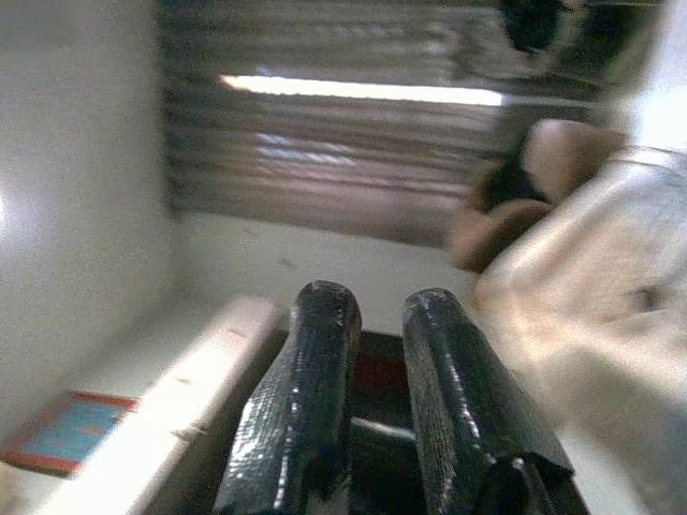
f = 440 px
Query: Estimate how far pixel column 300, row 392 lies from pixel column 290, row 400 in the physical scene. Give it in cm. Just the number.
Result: 0.2
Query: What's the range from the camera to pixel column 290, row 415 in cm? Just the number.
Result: 6.1
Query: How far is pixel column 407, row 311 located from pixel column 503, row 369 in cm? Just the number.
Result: 2.8
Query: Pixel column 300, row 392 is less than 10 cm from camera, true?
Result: yes
